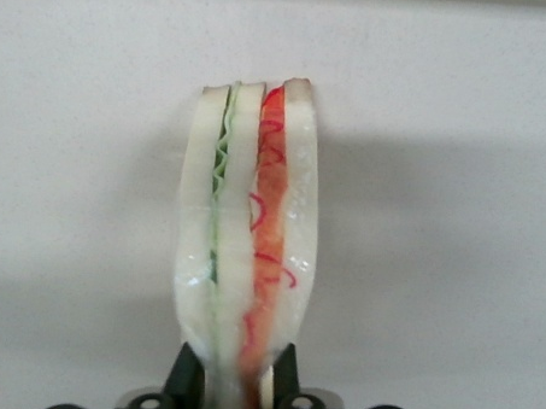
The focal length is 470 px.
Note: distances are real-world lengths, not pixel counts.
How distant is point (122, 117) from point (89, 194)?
0.127 ft

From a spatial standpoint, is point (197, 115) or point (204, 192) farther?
point (197, 115)

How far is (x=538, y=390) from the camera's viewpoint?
254mm

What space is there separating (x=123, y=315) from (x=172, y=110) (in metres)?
0.10

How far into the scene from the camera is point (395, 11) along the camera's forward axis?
0.20 meters

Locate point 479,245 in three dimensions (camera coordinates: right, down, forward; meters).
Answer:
(0.101, 0.020, 0.227)

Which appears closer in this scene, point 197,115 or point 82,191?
point 197,115

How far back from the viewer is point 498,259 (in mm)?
230

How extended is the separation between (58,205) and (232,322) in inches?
4.67

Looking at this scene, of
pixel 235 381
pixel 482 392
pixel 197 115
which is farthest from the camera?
pixel 482 392

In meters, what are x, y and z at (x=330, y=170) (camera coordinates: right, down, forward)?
(0.026, -0.015, 0.213)

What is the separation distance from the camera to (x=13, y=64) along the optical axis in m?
0.19

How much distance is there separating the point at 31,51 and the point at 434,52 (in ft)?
0.55

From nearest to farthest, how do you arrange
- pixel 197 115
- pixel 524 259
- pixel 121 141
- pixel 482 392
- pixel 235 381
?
pixel 235 381 → pixel 197 115 → pixel 121 141 → pixel 524 259 → pixel 482 392

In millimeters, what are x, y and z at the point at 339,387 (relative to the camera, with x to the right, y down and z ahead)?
(36, 98, 248)

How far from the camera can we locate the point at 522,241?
0.23 metres

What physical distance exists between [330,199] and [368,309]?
0.06 m

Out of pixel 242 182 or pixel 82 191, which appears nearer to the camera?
pixel 242 182

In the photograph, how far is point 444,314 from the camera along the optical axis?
0.24 metres

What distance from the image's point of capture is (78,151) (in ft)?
0.68

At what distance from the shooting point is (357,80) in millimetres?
202

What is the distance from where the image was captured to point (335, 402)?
0.25 metres

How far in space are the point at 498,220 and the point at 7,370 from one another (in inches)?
10.08
